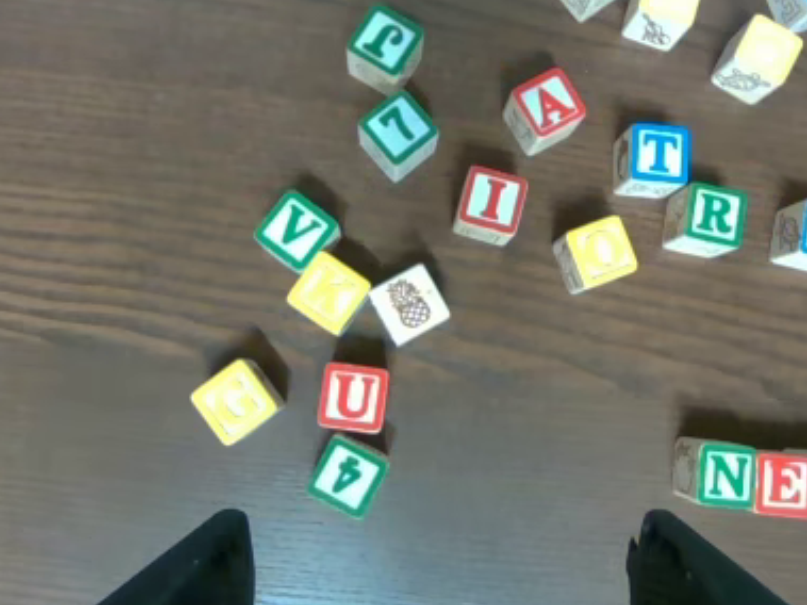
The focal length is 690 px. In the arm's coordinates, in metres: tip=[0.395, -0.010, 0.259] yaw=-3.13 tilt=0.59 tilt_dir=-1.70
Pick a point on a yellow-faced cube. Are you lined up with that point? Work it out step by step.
Yellow-faced cube: at (331, 290)
Going straight down, the gripper lands at: (385, 435)
Gap right in the image ≈ -0.028 m
Gap up in the image ≈ 0.070 m
Image right, in the arm's axes = (cos(yaw), sin(yaw)) = (cos(-3.13), sin(-3.13)) = (-1.000, -0.012)
Image up, in the arm's axes = (-sin(yaw), cos(yaw)) = (0.012, -1.000)
Move = gap right × image right + gap up × image up = -0.028 × (-1.000, -0.012) + 0.070 × (0.012, -1.000) = (0.029, -0.070) m
Goal = tip + move = (0.395, -0.010) + (0.029, -0.070) = (0.424, -0.080) m
Distance to move = √(0.029² + (-0.070)²) = 0.076 m
Lined up (within 0.02 m)? 0.076 ≥ 0.02, so no
